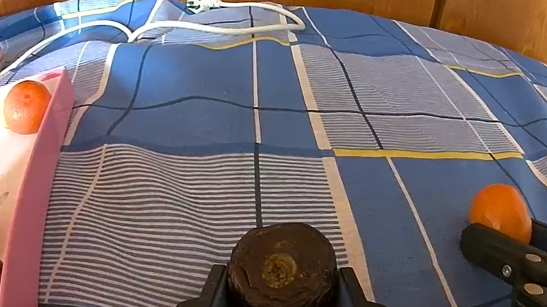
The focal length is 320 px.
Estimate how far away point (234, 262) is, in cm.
11.2
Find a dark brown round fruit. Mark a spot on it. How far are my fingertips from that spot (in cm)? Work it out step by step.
Where the fingertips would meet: at (279, 274), depth ≈ 13.1 cm
Dark brown round fruit: at (282, 266), depth ≈ 11.1 cm
Forward = object depth − fingertip depth = 11.1 − 13.1 = -2.0 cm
Right of the fingertips ≈ 0.1 cm
Down from the fingertips ≈ -0.8 cm
Straight-line distance = √(forward² + right² + down²) = √((-2.0)² + 0.1² + (-0.8)²) = 2.2 cm
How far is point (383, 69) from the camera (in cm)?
27.8
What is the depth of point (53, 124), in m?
0.160
